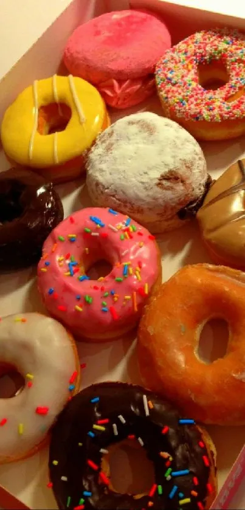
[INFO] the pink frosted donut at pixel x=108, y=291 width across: 8.6 centimeters.
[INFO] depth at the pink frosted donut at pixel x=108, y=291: 52.4 centimeters.
